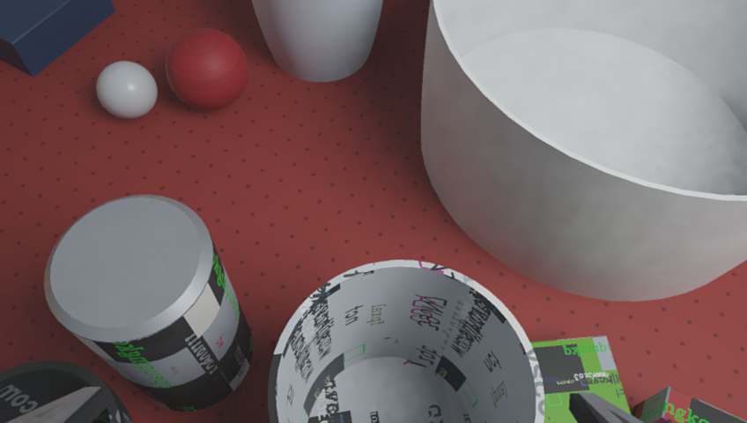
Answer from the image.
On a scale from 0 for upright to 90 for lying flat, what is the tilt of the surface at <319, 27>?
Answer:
about 4°
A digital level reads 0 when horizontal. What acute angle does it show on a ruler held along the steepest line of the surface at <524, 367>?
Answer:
about 89°
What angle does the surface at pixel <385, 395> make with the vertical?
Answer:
about 90°
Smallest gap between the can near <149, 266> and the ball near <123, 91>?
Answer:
about 5.7 in
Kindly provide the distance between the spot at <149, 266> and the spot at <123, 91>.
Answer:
about 8.3 in
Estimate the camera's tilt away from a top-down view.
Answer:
about 32°
